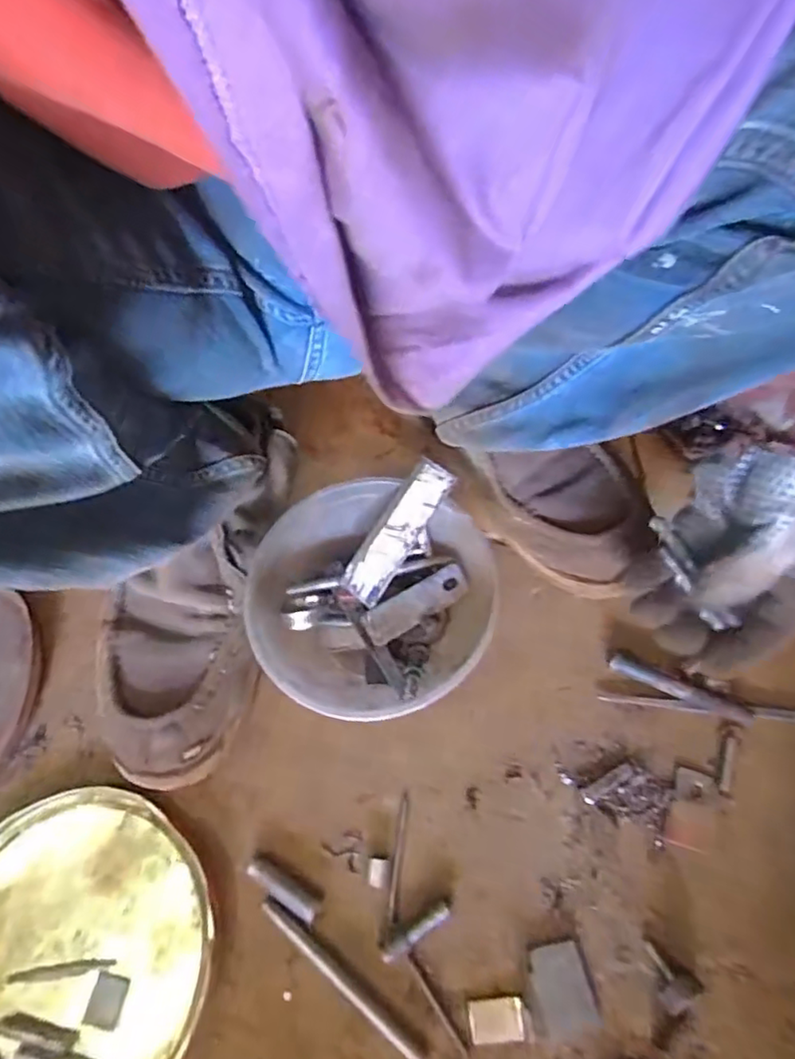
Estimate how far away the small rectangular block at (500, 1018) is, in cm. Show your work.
Edge pixels: (467, 1020), (526, 1020)
Physical size ≈ 3.4 cm
Size in the image = 526 − 467 = 59 px
Focal length ≈ 610 px
Depth = focal length × physical size ÷ size in the image = 610 × 3.4 ÷ 59 = 35.2 cm
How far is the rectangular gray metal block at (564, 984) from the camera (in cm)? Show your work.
Edge pixels: (549, 942), (571, 1042)
Physical size ≈ 5.9 cm
Size in the image = √((571 − 549)² + (1042 − 942)²) = 102 px
Depth = focal length × physical size ÷ size in the image = 610 × 5.9 ÷ 102 = 35.3 cm
